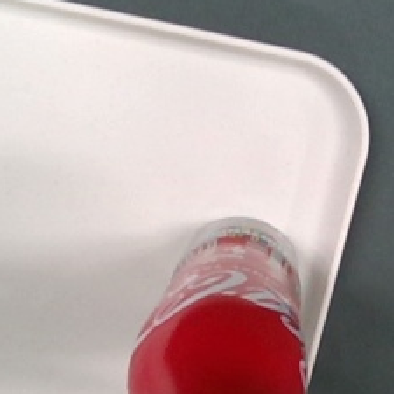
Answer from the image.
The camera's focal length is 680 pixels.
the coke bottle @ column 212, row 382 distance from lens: 15.9 cm
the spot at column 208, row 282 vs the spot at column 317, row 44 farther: the spot at column 317, row 44
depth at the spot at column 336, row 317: 30.0 cm
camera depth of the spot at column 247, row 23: 28.2 cm
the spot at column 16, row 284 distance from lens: 30.9 cm
